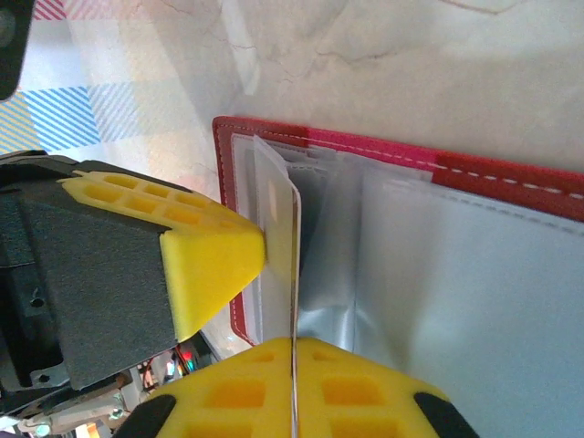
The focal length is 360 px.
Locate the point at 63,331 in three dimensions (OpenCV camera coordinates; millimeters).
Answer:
(-61, 30, 97)

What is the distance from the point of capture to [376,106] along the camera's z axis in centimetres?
7.9

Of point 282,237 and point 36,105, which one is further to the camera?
point 36,105

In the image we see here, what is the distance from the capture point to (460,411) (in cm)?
7.7

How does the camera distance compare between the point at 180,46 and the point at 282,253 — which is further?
the point at 180,46

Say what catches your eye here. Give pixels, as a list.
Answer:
- VIP card (294, 265)

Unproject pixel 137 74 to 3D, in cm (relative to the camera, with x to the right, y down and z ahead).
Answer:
(-10.1, -9.8, 24.0)

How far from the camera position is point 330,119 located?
0.304ft

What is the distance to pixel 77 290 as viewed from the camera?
3.69 inches

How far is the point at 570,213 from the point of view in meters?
0.052

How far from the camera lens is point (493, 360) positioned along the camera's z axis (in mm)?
67

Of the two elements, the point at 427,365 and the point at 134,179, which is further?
the point at 134,179

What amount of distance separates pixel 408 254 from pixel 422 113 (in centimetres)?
3.0

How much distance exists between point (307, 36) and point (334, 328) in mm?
81

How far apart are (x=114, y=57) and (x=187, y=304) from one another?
10.33 inches

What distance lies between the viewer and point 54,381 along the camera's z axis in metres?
0.106

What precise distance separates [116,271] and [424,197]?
78mm

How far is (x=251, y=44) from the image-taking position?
0.374 feet
